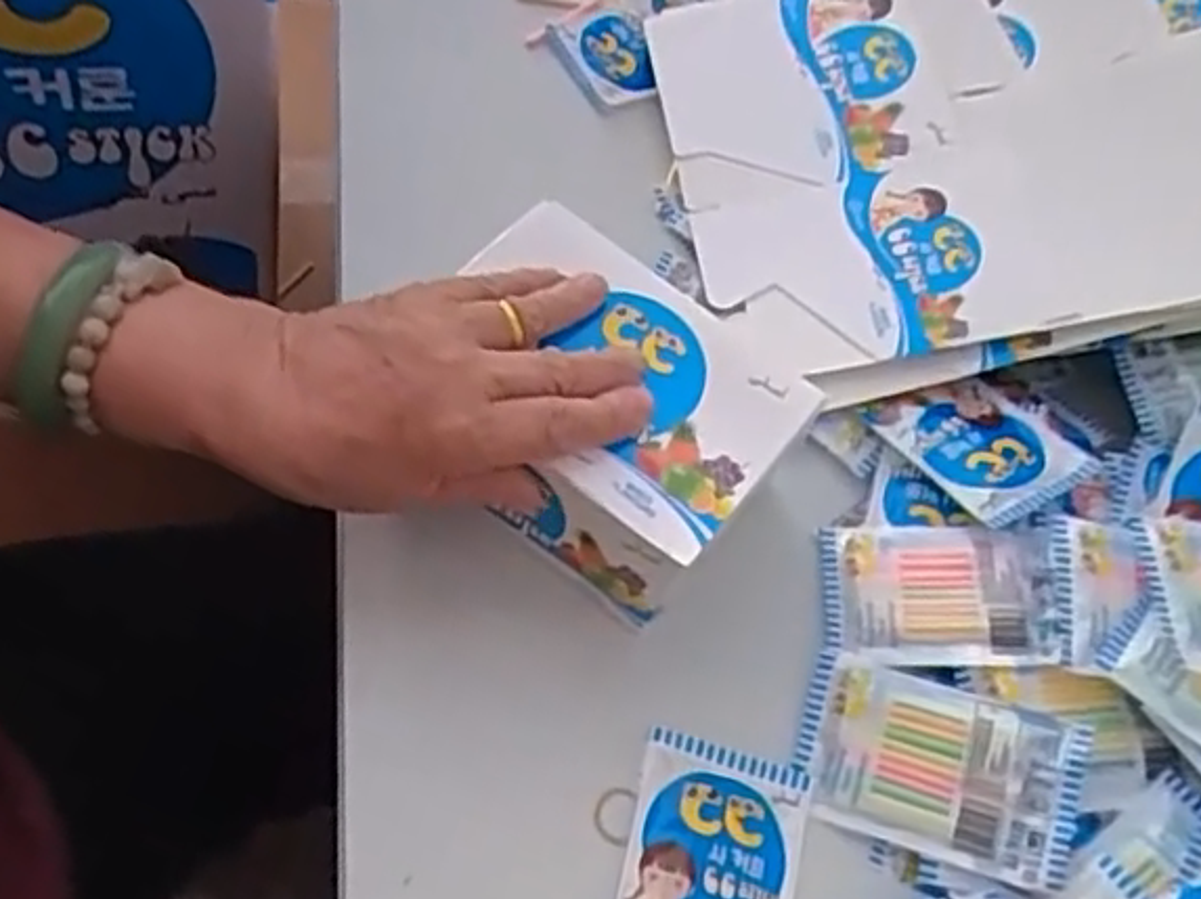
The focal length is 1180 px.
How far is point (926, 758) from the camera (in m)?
0.453
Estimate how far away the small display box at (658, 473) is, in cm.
48.4
